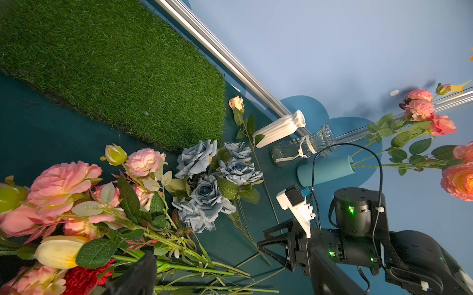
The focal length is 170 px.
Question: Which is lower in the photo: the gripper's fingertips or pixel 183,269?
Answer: Pixel 183,269.

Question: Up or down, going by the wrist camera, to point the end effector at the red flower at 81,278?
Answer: Down.

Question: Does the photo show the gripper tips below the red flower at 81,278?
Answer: No.

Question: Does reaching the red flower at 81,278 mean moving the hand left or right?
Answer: Left.

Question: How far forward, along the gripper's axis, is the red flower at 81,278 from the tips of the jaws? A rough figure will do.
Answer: Approximately 0.05 m.

